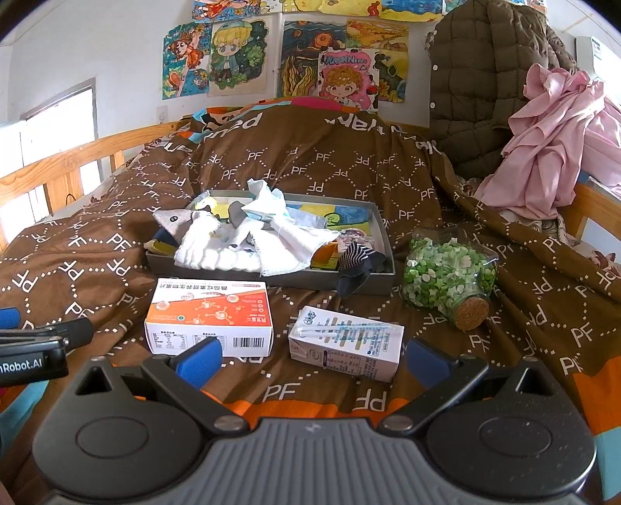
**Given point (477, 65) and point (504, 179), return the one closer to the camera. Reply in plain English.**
Point (504, 179).

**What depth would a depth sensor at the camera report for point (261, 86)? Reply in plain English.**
1.037m, roughly.

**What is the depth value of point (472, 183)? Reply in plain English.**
I'd estimate 0.672m.

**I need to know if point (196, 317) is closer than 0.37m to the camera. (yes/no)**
yes

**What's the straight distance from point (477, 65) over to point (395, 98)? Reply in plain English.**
Around 0.472m.

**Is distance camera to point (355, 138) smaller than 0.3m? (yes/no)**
no

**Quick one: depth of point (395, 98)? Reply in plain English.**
Roughly 1.024m from the viewpoint.

